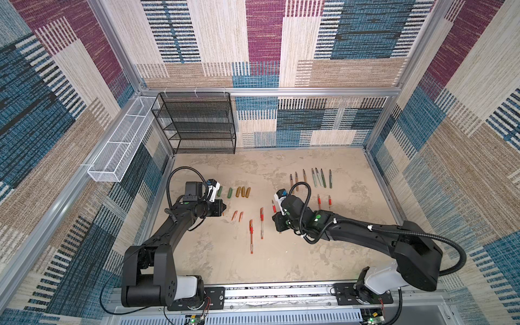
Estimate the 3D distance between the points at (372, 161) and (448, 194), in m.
0.50
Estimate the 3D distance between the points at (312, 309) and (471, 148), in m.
0.74
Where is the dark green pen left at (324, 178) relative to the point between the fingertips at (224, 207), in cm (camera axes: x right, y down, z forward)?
49.0, -11.4, 18.5
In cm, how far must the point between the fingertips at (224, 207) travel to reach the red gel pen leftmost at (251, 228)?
15.5
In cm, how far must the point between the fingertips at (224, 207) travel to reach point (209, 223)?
12.1
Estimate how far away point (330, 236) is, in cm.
58.8
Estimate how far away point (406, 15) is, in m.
0.75
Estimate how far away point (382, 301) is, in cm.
73.6
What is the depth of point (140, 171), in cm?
96.0
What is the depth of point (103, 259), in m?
0.74
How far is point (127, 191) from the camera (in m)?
0.86
